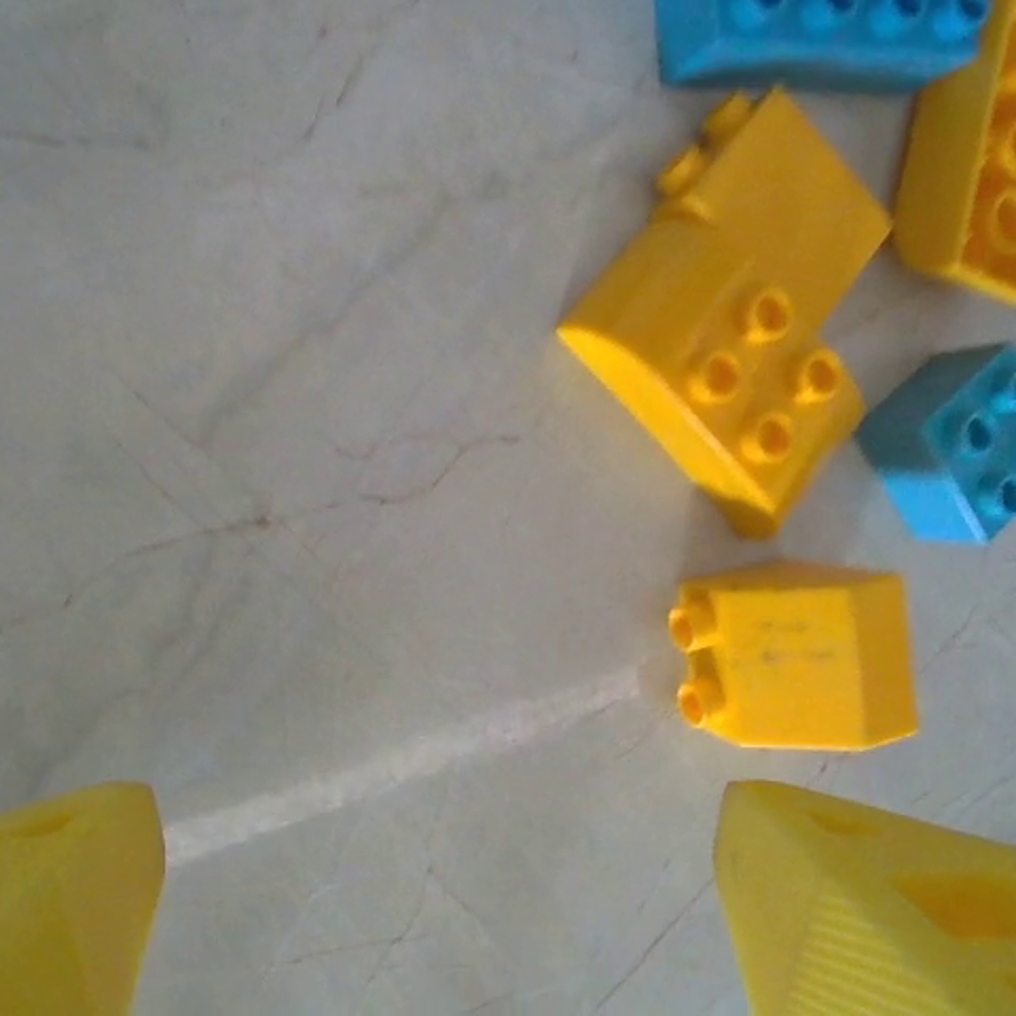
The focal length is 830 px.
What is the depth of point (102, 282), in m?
0.140
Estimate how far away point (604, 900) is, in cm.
17.3
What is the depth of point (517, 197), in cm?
16.1
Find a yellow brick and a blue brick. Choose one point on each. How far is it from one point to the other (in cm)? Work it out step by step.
Yellow brick: at (799, 646), depth ~ 15.5 cm
Blue brick: at (964, 443), depth ~ 16.7 cm
Difference across the image ~ 5.6 cm
Depth difference = 16.7 - 15.5 = 1.2 cm
Straight-line distance = sqrt(difference across the image**2 + depth difference**2) = sqrt(5.6**2 + 1.2**2) = 5.7 cm
